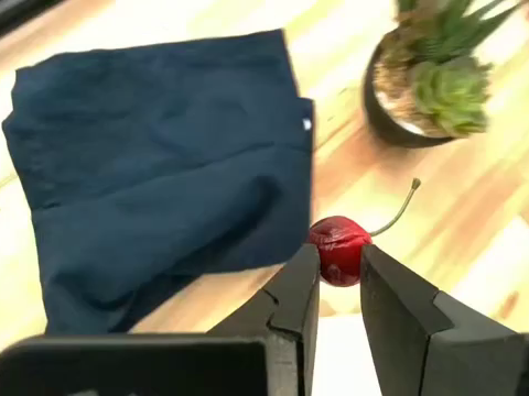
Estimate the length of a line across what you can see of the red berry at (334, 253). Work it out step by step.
Real size ≈ 2.1 cm
Opposite edges: (326, 281), (346, 218)
Size in the image = sqrt((346 - 326)^2 + (281 - 218)^2) = 66 px
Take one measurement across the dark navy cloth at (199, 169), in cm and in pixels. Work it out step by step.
Real size ≈ 22.0 cm
Opposite edges: (29, 206), (312, 145)
Size in the image = sqrt((312 - 29)^2 + (206 - 145)^2) = 289 px
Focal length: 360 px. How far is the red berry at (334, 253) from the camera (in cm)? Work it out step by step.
Depth = focal length * real size / size in the image = 360 * 2.1 / 66 = 11.5 cm
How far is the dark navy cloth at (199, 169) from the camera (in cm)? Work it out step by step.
Depth = focal length * real size / size in the image = 360 * 22.0 / 289 = 27.4 cm
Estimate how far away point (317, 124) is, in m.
0.322
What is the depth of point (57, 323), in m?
0.226
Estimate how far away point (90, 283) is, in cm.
23.4
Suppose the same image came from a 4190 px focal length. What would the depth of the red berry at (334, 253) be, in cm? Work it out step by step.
Depth = focal length * real size / size in the image = 4190 * 2.1 / 66 = 133.3 cm
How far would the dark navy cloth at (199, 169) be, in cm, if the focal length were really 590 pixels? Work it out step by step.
Depth = focal length * real size / size in the image = 590 * 22.0 / 289 = 44.9 cm
